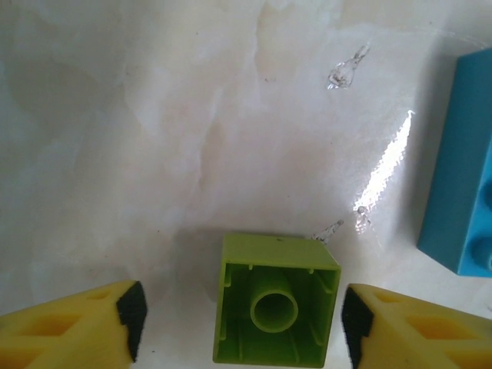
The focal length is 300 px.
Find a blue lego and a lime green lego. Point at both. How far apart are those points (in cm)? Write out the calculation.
Blue lego: pixel (462, 170), depth: about 8.7 cm
Lime green lego: pixel (274, 300), depth: about 9.3 cm
Gap in the image plane: about 6.7 cm
Depth gap = 9.3 - 8.7 = 0.6 cm
Distance = sqrt(gap in the image plane^2 + depth gap^2) = sqrt(6.7^2 + 0.6^2) = 6.7 cm
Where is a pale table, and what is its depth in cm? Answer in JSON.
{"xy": [192, 114], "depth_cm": 9.3}
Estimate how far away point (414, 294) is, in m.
0.11
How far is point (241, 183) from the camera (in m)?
0.10
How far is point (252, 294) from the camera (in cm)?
8.6
